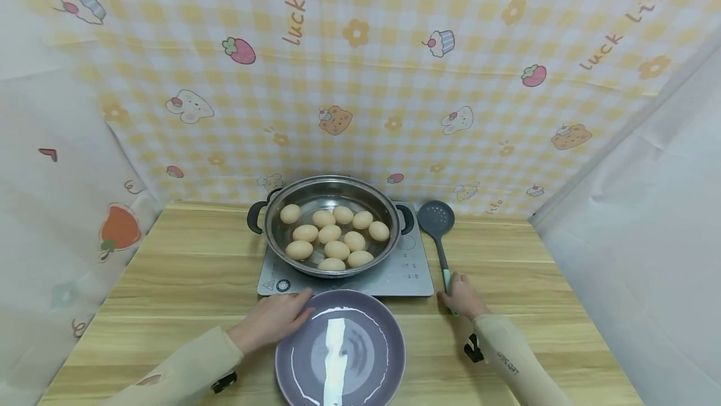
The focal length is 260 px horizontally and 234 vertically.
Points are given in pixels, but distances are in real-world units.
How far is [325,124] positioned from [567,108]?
19.22 inches

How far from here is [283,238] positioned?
537mm

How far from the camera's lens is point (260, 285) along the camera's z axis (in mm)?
494

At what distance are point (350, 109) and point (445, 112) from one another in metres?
0.189

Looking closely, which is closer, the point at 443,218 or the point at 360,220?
the point at 360,220

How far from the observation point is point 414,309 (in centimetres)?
56.6

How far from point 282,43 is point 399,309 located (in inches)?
23.21

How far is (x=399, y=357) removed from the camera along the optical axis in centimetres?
42.6

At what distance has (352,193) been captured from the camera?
62.5 centimetres

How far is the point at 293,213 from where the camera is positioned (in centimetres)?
57.3

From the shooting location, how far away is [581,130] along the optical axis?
554 millimetres

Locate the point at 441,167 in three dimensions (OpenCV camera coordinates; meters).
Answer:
(0.189, -0.096, 0.645)

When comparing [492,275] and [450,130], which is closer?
[450,130]

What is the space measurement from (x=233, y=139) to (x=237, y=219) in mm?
218

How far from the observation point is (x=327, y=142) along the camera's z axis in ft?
1.828

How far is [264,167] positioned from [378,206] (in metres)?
0.282

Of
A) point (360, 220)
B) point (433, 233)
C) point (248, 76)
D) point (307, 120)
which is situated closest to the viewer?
point (248, 76)

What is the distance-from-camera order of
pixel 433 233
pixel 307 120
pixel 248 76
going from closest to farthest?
pixel 248 76
pixel 307 120
pixel 433 233

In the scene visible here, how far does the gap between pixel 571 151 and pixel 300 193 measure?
622mm

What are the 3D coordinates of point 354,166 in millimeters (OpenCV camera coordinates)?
(-25, -95, 615)

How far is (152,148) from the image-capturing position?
53.0cm

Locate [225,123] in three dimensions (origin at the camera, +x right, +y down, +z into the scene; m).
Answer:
(-0.269, -0.169, 0.507)

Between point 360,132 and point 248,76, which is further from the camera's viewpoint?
point 360,132
